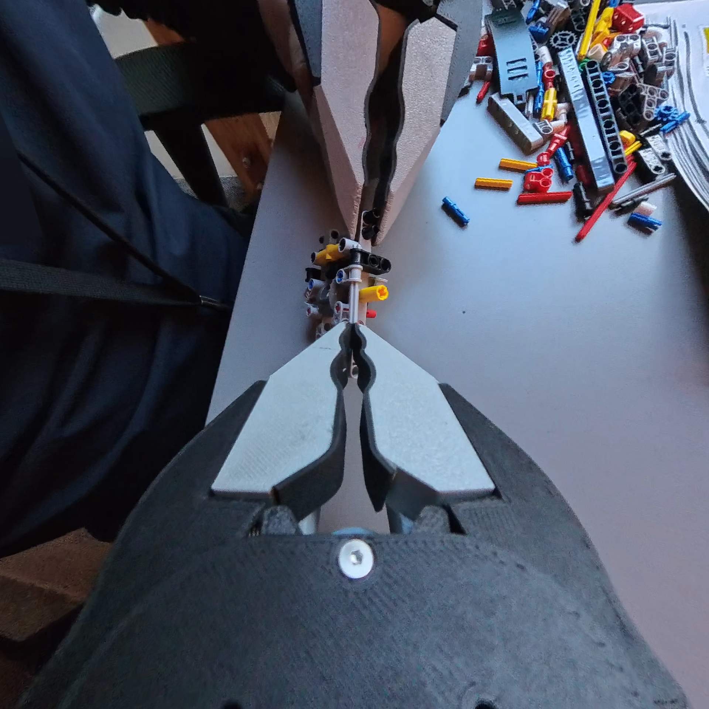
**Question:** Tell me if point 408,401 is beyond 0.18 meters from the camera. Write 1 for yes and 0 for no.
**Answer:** 0

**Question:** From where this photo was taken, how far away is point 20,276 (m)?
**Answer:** Point 20,276 sits about 0.133 meters away.

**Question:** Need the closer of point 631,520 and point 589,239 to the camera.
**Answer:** Point 631,520 is nearer.

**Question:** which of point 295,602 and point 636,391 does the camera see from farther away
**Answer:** Point 636,391 is further.

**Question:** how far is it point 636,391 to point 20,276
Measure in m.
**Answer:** Just about 0.308 meters.

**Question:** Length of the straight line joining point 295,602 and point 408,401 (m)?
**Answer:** That's roughly 0.056 meters.

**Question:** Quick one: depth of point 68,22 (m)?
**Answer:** Around 0.171 meters.

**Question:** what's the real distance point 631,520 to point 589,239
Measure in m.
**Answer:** Around 0.159 meters.

